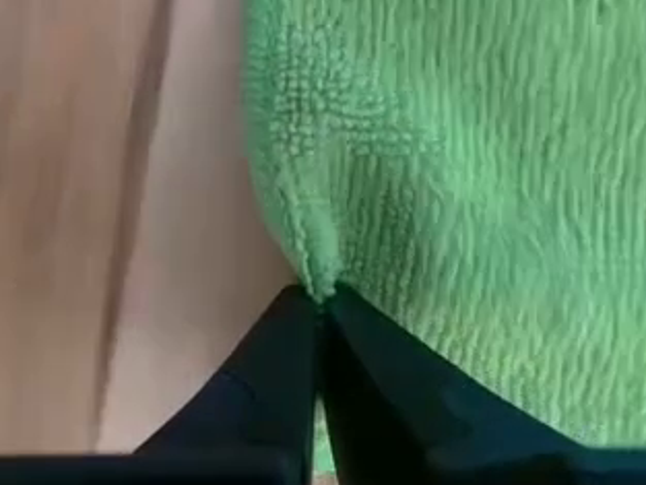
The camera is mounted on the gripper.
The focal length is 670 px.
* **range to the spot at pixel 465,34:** 4.0 inches
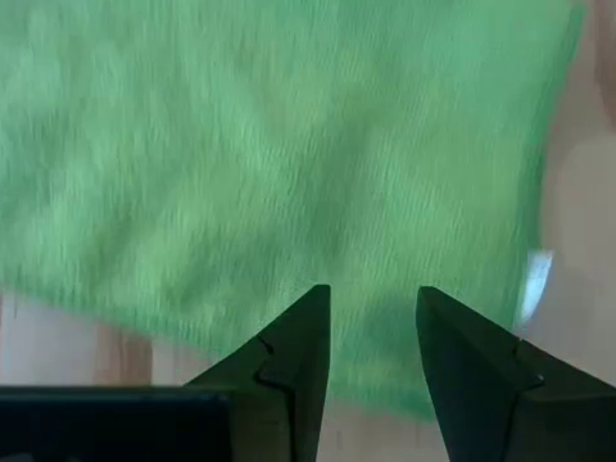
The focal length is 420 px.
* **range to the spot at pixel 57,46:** 5.3 inches
